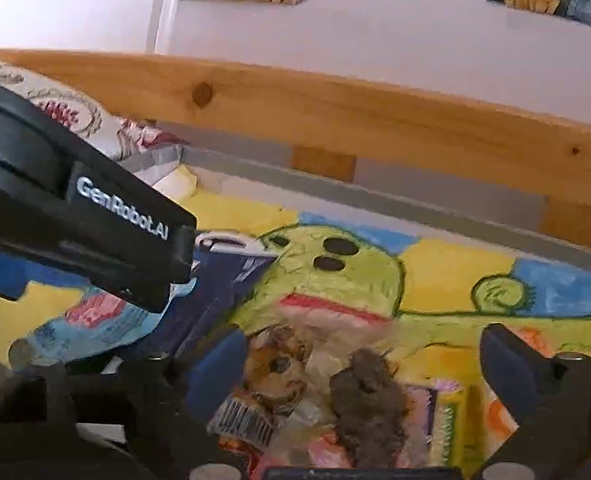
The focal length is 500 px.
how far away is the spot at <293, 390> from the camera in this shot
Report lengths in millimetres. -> 180 millimetres.
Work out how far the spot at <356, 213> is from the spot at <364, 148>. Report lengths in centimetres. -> 4.7 centimetres.
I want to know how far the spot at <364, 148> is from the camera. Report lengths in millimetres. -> 354 millimetres.
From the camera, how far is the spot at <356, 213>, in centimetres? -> 35.5 centimetres.
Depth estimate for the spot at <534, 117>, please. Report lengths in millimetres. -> 305 millimetres.
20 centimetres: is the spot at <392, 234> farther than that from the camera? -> Yes.
